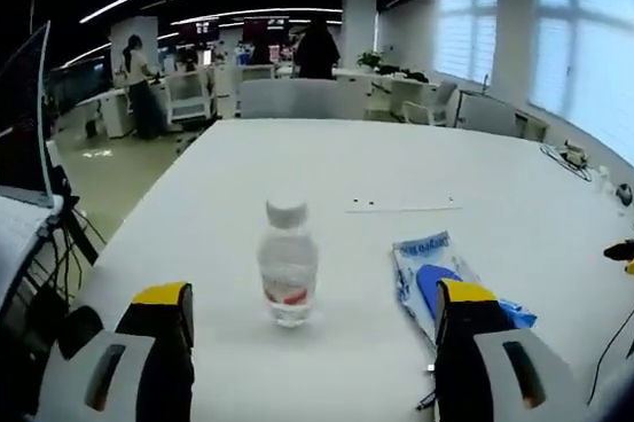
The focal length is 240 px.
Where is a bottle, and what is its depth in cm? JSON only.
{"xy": [288, 250], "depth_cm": 18.5}
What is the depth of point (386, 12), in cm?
522.7
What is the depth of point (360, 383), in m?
0.185
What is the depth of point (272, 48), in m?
2.758
